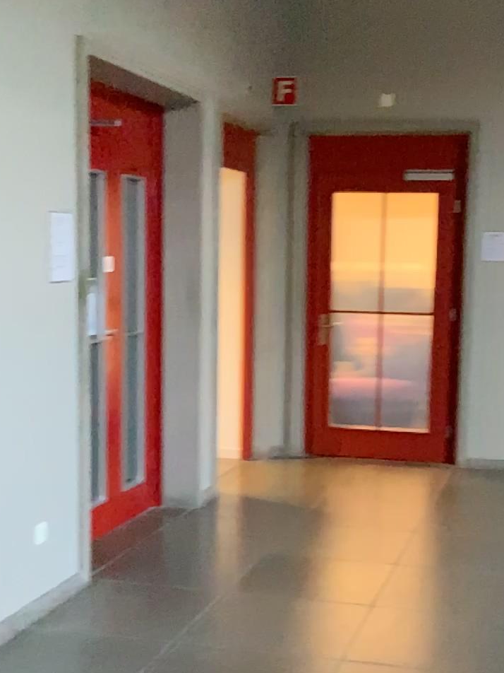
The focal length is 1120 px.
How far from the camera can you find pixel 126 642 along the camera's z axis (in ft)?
14.6

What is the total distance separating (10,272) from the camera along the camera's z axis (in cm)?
463

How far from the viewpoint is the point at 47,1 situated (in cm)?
480

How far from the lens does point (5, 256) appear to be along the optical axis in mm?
4578
